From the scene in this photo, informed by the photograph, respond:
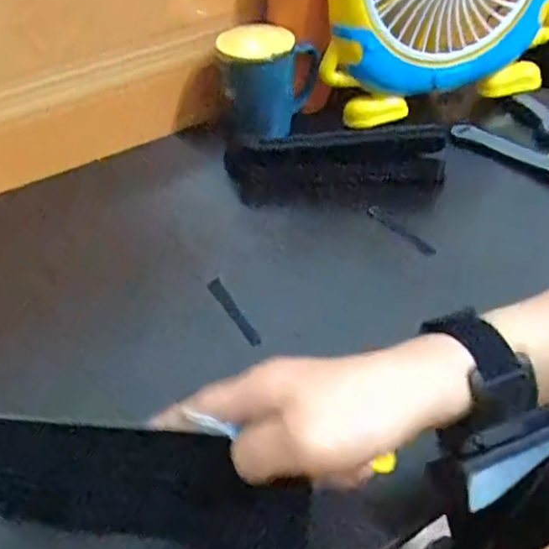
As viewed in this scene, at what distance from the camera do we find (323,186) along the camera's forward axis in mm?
621

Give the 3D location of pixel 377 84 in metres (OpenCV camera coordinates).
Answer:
(0.108, -0.199, 0.641)

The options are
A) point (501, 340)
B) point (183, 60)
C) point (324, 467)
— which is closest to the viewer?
point (324, 467)

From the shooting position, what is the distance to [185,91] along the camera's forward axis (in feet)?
2.31

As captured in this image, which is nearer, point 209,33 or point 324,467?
point 324,467

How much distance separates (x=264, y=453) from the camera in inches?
11.25

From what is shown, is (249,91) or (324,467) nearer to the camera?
(324,467)

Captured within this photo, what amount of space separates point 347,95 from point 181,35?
184mm

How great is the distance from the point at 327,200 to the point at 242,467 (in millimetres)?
387

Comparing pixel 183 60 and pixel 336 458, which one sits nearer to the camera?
pixel 336 458

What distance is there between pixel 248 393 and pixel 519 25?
55.1 centimetres

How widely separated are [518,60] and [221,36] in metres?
0.33

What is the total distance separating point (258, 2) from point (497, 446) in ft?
1.59

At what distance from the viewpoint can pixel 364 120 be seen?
2.188 feet

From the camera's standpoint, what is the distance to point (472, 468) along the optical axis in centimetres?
32.1

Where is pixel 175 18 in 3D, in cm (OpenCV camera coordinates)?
(-9.9, -25.8, 61.6)

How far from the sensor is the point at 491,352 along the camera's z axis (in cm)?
30.5

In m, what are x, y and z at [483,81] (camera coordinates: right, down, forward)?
(0.228, -0.210, 0.670)

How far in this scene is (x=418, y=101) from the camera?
2.165ft

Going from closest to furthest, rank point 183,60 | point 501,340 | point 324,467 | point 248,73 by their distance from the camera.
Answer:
1. point 324,467
2. point 501,340
3. point 248,73
4. point 183,60

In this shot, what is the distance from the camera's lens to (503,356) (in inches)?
12.02

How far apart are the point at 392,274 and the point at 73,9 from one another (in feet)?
1.43

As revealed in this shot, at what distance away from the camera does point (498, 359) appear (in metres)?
0.30
